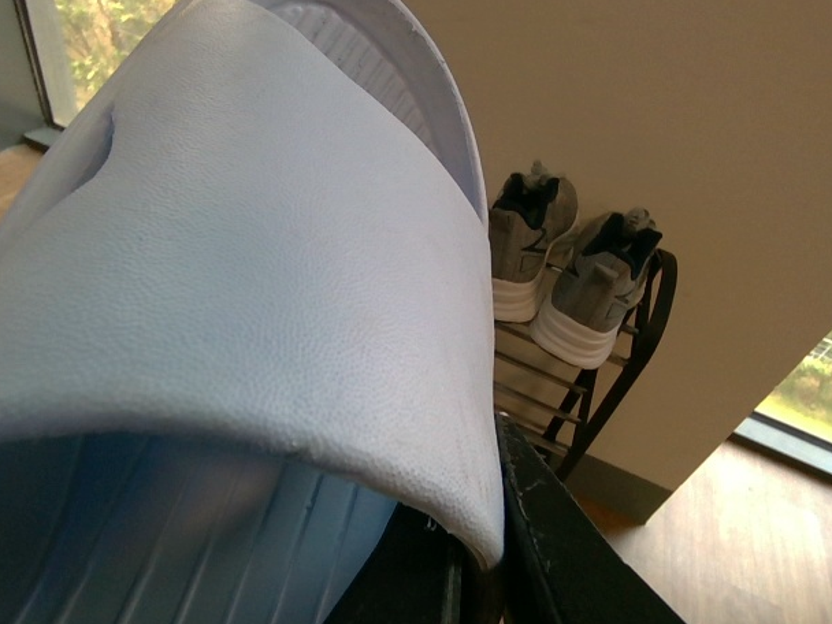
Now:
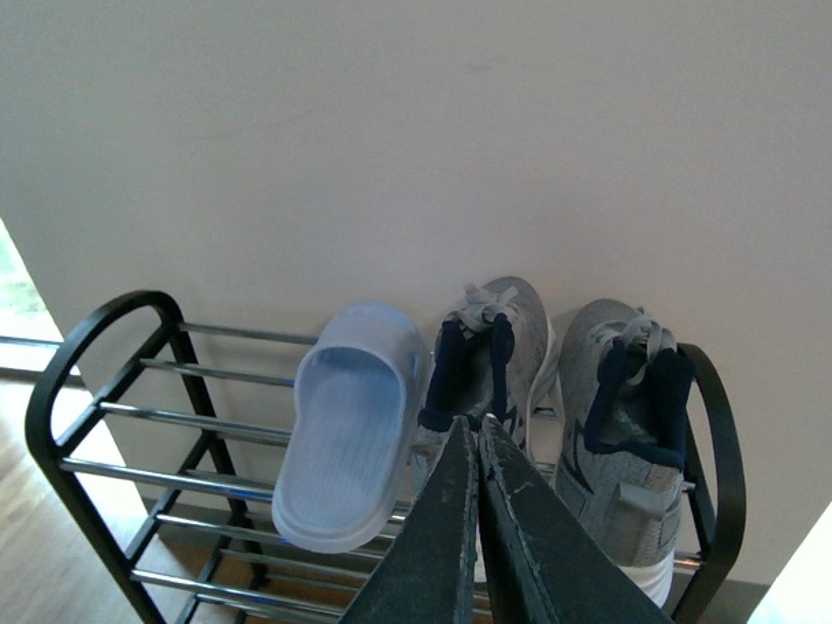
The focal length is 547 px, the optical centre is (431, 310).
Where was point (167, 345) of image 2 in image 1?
hidden
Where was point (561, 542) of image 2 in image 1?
on the gripper
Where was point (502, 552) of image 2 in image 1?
on the gripper
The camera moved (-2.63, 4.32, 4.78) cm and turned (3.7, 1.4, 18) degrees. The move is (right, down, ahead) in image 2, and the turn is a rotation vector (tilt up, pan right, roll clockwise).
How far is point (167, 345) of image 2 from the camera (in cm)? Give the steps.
In image 1: hidden, so can't triangulate
Estimated depth ~ 56.4 cm
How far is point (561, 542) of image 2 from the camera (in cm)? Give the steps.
In image 1: it moves with the camera, so can't triangulate
Estimated depth ~ 6.7 cm
